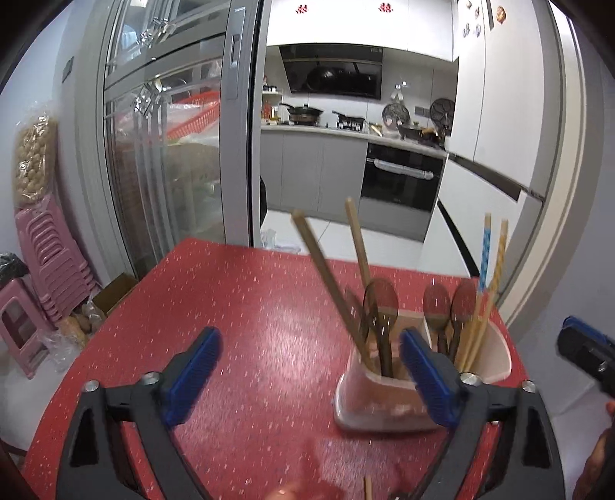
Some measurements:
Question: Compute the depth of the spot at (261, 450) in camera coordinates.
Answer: 19.4cm

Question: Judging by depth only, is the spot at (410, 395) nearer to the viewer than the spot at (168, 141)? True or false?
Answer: True

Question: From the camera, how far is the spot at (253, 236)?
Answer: 56.5cm

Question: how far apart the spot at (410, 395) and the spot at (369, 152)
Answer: 176.2cm

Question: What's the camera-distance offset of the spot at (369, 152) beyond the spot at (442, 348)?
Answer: 140.0cm

